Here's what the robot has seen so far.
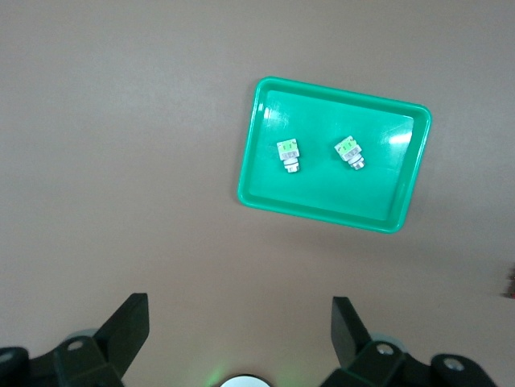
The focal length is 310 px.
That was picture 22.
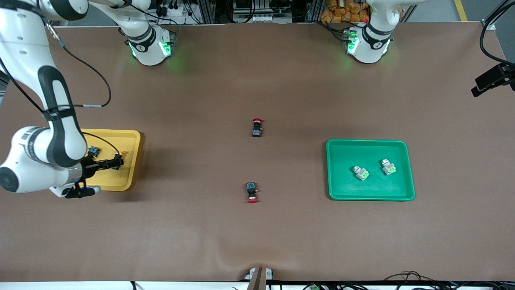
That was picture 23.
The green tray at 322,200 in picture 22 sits 64 centimetres from the camera.
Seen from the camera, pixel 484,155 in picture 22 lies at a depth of 61 centimetres.
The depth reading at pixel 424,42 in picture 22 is 58 centimetres.
